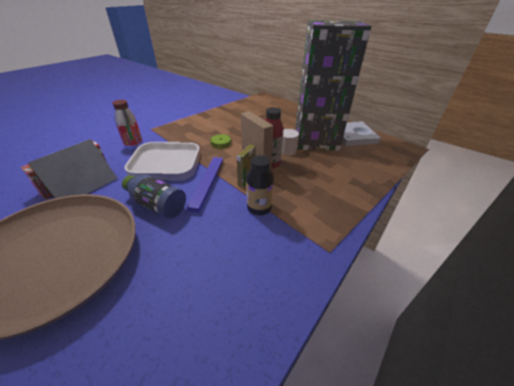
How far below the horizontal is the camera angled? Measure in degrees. 40
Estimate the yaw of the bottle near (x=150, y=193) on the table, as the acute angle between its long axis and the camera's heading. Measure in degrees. 61
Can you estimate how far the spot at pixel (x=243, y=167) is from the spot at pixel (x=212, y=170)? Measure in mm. 88
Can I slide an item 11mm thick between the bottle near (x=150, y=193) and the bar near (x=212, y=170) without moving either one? No.
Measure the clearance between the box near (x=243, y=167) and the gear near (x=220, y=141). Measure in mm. 122
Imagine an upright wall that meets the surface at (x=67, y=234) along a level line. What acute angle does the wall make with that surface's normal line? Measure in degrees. 0
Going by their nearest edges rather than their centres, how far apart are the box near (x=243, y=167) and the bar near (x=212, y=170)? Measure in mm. 51
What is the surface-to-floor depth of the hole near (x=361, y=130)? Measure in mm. 12
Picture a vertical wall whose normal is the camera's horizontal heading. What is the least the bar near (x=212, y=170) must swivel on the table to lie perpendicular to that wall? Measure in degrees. 8
